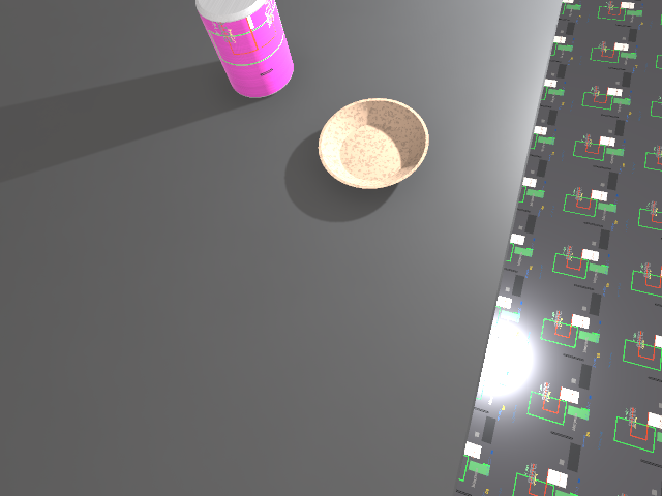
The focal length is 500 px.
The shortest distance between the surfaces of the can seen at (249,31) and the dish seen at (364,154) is 8.3 cm.
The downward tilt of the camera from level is 63°.
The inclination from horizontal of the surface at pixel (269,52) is 90°.
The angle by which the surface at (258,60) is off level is 90°.
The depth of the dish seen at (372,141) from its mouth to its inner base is 1.6 cm.
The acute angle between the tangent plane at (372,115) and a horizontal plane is 42°.
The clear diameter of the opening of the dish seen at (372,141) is 10.2 cm.
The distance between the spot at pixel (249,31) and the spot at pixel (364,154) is 16.0 cm.
